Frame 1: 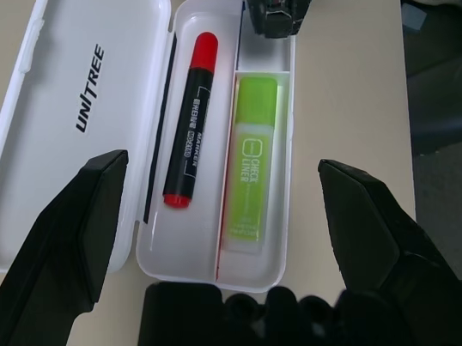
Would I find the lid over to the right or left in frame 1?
left

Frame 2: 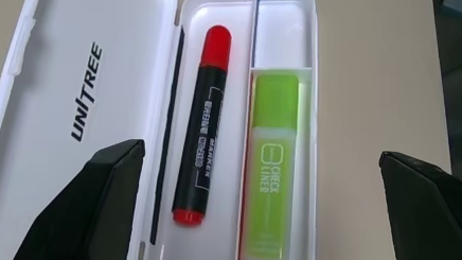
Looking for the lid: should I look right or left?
left

